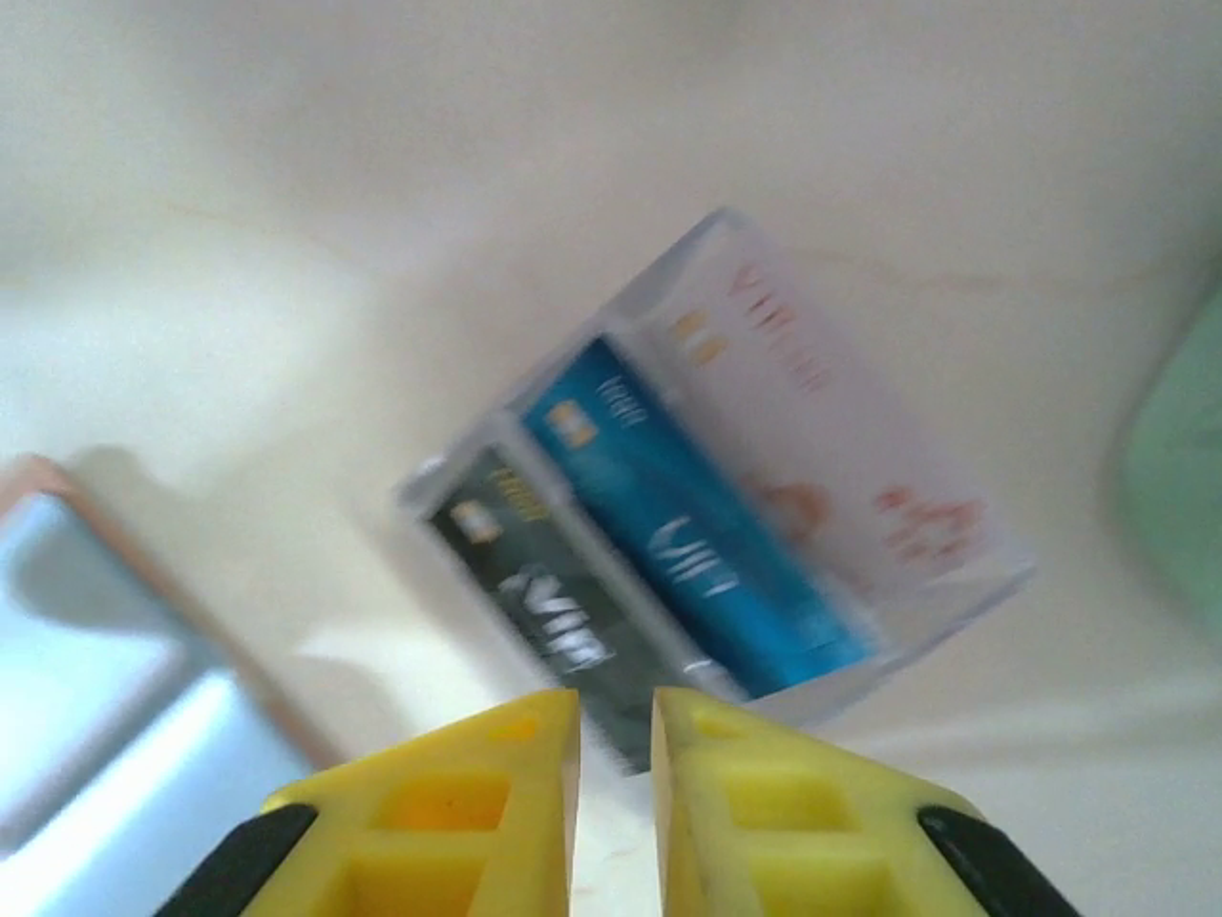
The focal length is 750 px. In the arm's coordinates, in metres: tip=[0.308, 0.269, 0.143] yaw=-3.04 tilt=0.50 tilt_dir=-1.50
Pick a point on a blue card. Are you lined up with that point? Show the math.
Blue card: at (678, 545)
Spot straight below the gripper: (609, 614)
Gap right in the picture: about 0.017 m
Gap up in the picture: about 0.016 m
Picture right, in the arm's axes = (cos(yaw), sin(yaw)) = (cos(-3.04), sin(-3.04)) = (-0.995, -0.101)
Picture up, in the arm's axes = (-sin(yaw), cos(yaw)) = (0.101, -0.995)
Move = gap right * picture right + gap up * picture up = 0.017 * (-0.995, -0.101) + 0.016 * (0.101, -0.995) = (-0.015, -0.018) m
Goal = tip + move = (0.308, 0.269) + (-0.015, -0.018) = (0.293, 0.251) m
Distance to move = sqrt((-0.015)^2 + (-0.018)^2) = 0.023 m
Lined up (within 0.02 m)? 0.023 >= 0.02, so no
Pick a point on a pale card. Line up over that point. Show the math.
Pale card: at (821, 423)
Spot straight below the gripper: (609, 614)
Gap right in the picture: about 0.047 m
Gap up in the picture: about 0.044 m
Picture right, in the arm's axes = (cos(yaw), sin(yaw)) = (cos(-3.04), sin(-3.04)) = (-0.995, -0.101)
Picture up, in the arm's axes = (-sin(yaw), cos(yaw)) = (0.101, -0.995)
Move = gap right * picture right + gap up * picture up = 0.047 * (-0.995, -0.101) + 0.044 * (0.101, -0.995) = (-0.042, -0.049) m
Goal = tip + move = (0.308, 0.269) + (-0.042, -0.049) = (0.266, 0.220) m
Distance to move = sqrt((-0.042)^2 + (-0.049)^2) = 0.065 m
Already lined up (within 0.02 m)? 0.065 >= 0.02, so no
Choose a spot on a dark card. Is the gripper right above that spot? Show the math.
Dark card: at (526, 575)
Spot straight below the gripper: (609, 614)
Gap right in the picture: about -0.020 m
Gap up in the picture: about 0.008 m
Picture right, in the arm's axes = (cos(yaw), sin(yaw)) = (cos(-3.04), sin(-3.04)) = (-0.995, -0.101)
Picture up, in the arm's axes = (-sin(yaw), cos(yaw)) = (0.101, -0.995)
Move = gap right * picture right + gap up * picture up = -0.020 * (-0.995, -0.101) + 0.008 * (0.101, -0.995) = (0.021, -0.006) m
Goal = tip + move = (0.308, 0.269) + (0.021, -0.006) = (0.329, 0.263) m
Distance to move = sqrt(0.021^2 + (-0.006)^2) = 0.022 m
Lined up (within 0.02 m)? 0.022 >= 0.02, so no
